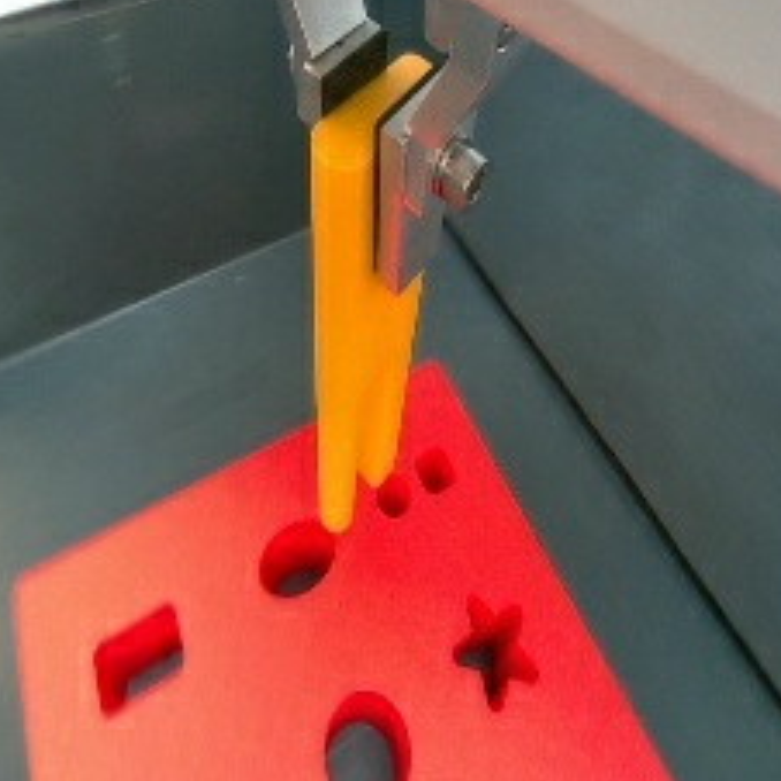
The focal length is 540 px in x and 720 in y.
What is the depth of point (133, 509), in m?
0.31
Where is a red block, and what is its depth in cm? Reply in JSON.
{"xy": [171, 644], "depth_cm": 25.9}
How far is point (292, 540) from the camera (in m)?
0.27
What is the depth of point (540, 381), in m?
0.37
